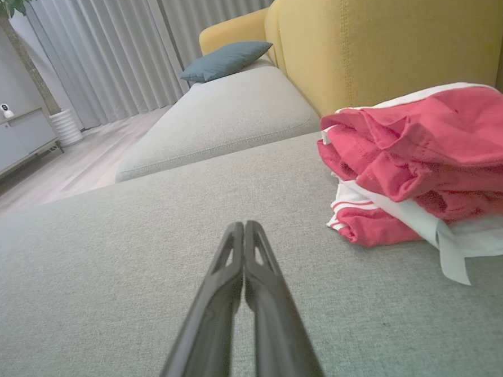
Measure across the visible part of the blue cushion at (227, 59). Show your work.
Physical span ≈ 54.5 cm
Opposite edges: (186, 80), (265, 42)
Apparent span = √((265 - 186)² + (80 - 42)²) = 88 px
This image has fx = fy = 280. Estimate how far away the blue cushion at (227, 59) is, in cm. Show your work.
Depth = focal length × physical span / apparent span = 280 × 54.5 / 88 = 173.4 cm
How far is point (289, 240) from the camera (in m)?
0.24
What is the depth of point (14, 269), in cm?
33.0
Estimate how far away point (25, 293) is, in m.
0.28
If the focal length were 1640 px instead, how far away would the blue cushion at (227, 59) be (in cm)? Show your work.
Depth = focal length × physical span / apparent span = 1640 × 54.5 / 88 = 1015.7 cm
